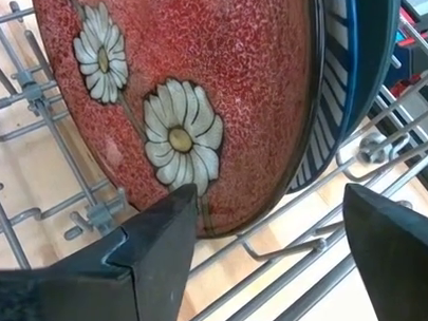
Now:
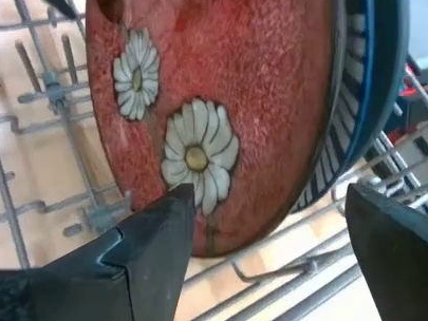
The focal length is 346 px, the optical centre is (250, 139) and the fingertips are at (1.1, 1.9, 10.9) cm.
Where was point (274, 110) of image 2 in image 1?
[255, 88]
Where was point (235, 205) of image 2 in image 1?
[227, 185]
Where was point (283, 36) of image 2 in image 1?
[255, 9]
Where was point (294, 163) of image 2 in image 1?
[283, 144]
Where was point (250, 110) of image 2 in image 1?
[230, 89]
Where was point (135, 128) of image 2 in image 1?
[111, 111]
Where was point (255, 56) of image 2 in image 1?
[227, 32]
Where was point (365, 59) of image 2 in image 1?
[348, 22]
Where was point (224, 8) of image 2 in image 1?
out of view
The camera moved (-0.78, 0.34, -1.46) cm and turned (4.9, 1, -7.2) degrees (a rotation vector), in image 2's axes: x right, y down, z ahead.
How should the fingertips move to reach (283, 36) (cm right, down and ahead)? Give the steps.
In image 1: (255, 9)
Lens distortion: small
With the camera's turn undone = (255, 9) rotated by (-4.9, -1, 7.2) degrees = (263, 43)
Disparity in x = 263 − 283 = -20 px
Pixels from centre = 263 − 250 = 13 px
Depth = (focal length × move right − pixels from centre × move ahead) / disparity = (346 × (-0.78) − 13 × (-1.46)) / (-20) = (-269.88 − (-18.98)) / (-20) = -250.9 / (-20) = 12.5 cm
Right of the camera = (x − centre x) × depth / focal length = (283 − 250) × 12.5 / 346 = 1.2 cm
Down from the camera = (y − centre y) × depth / focal length = (36 − 139) × 12.5 / 346 = -3.7 cm
Offset = (right, down, depth) − fingertips = (1.2, -3.7, 12.5) − (1.1, 1.9, 10.9) = (0.1, -5.6, 1.6) cm
If I closed now, would that point be between the fingertips? no
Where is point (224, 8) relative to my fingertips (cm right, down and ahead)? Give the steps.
In image 1: out of view, so can't triangulate
Depth by eye ≈ 15.9 cm
Right of the camera = (x − centre x) × depth / focal length = (224 − 250) × 15.9 / 346 = -1.2 cm
Down from the camera = (y − centre y) × depth / focal length = (8 − 139) × 15.9 / 346 = -6.0 cm
Offset = (right, down, depth) − fingertips = (-1.2, -6.0, 15.9) − (1.1, 1.9, 10.9) = (-2.3, -7.9, 5.0) cm
If I closed now, would that point be between the fingertips? no
